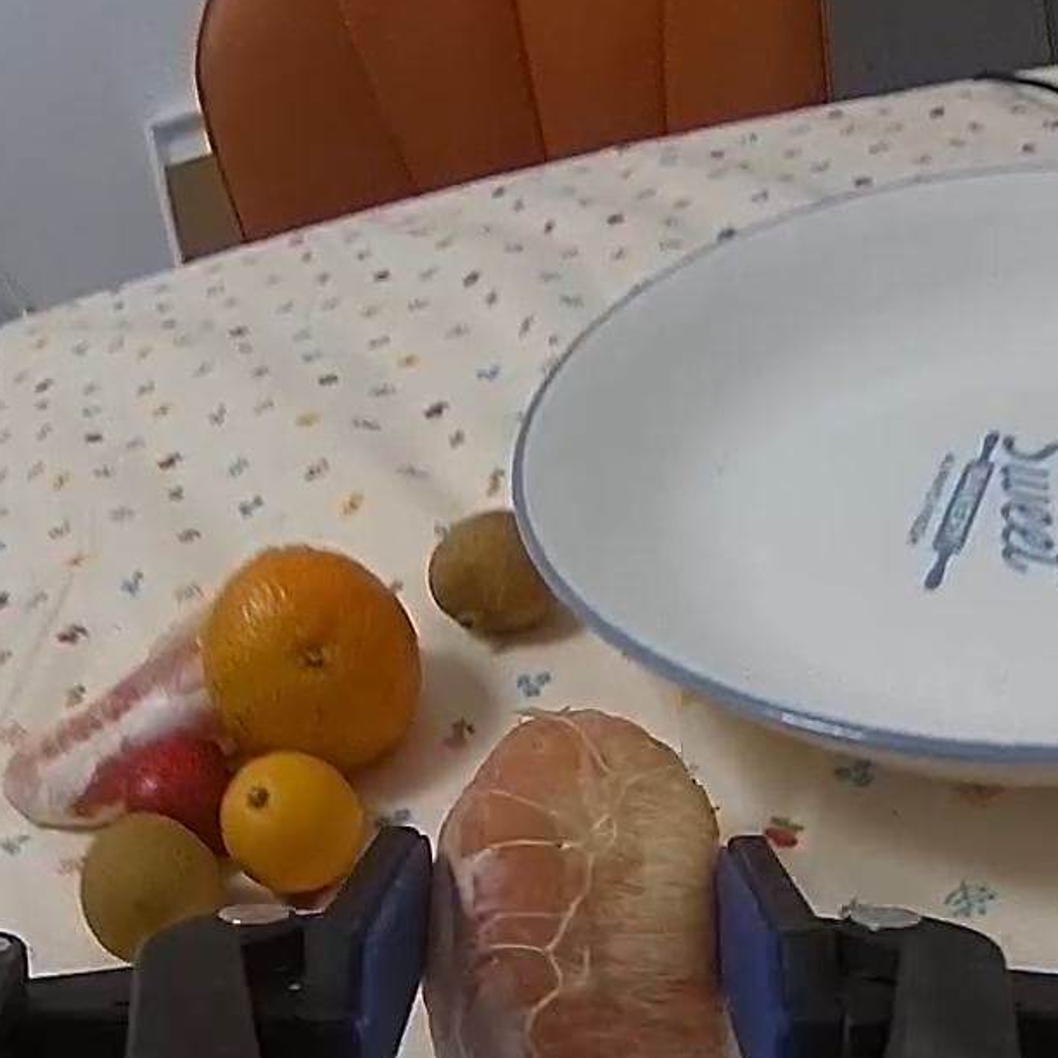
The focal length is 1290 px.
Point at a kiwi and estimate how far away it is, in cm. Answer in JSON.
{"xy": [481, 576], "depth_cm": 26.6}
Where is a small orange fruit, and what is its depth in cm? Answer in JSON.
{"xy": [308, 654], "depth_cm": 23.2}
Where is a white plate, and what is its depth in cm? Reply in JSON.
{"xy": [751, 467], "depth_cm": 29.0}
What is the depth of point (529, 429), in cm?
26.4
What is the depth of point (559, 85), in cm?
97.1
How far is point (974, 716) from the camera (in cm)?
21.6
